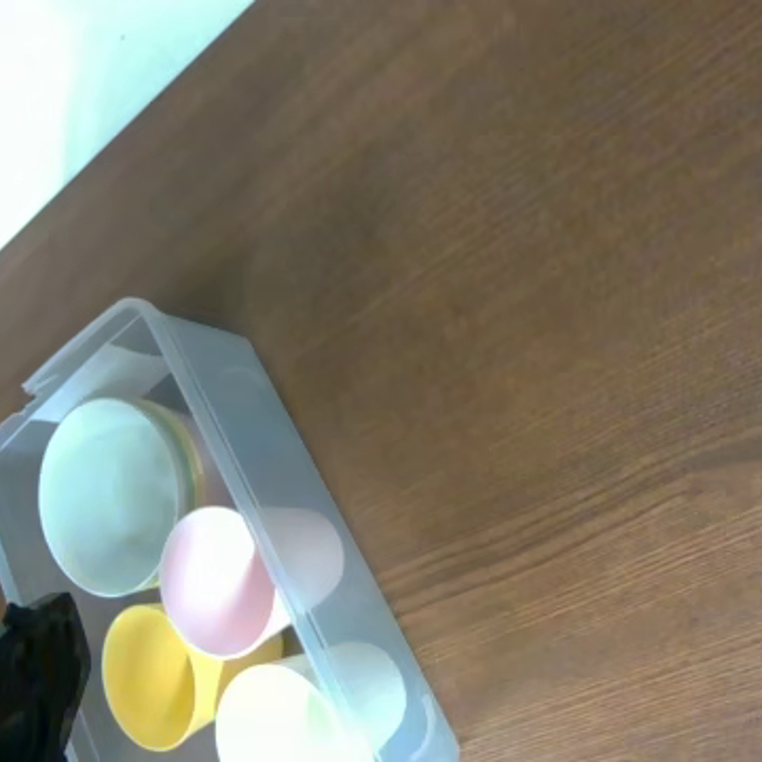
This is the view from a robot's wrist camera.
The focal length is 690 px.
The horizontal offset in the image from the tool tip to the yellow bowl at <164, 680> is 0.142 meters left.
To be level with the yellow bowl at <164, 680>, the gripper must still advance 0.204 meters.
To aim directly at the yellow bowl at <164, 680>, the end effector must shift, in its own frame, down.
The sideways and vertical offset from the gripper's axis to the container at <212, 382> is 0.117 meters left and 0.093 meters down.
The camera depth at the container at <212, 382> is 0.391 meters.
